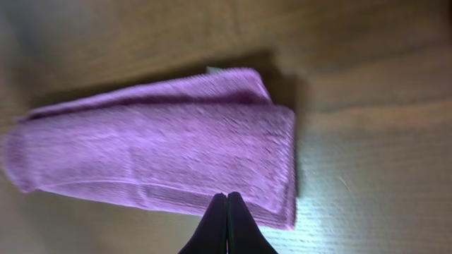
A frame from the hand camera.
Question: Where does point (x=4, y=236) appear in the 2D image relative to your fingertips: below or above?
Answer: below

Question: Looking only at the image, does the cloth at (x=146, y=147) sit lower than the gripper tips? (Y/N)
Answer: N

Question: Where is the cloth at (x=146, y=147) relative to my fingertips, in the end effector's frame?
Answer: 6.8 cm left; 2.8 cm down; 10.0 cm forward

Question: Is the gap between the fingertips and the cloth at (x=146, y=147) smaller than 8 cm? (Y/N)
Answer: N

